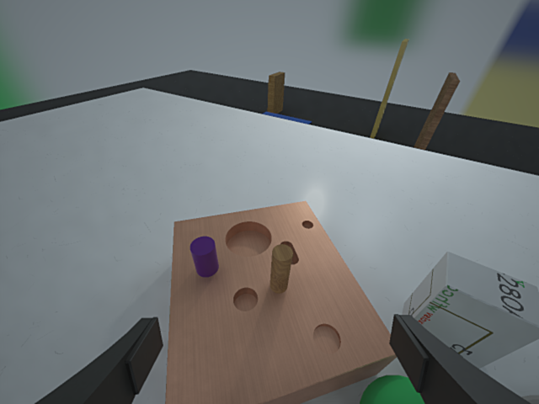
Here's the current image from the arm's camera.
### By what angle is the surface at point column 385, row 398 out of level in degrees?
48°

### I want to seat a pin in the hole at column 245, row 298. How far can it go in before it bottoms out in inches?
0.4 inches

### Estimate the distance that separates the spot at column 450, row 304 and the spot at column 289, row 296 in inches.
4.5 inches

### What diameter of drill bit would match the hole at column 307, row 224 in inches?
0.5 inches

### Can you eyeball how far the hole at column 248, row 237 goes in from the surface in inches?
0.6 inches

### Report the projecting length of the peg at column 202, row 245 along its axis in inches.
1.2 inches

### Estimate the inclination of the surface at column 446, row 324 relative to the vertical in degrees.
0°

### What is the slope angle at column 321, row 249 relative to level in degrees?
0°

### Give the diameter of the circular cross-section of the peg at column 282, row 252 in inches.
0.6 inches

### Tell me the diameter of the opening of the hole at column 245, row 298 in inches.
0.8 inches

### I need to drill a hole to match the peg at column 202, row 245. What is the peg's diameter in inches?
0.8 inches

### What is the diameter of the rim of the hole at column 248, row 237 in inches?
1.8 inches

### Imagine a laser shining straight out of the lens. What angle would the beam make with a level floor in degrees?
40°

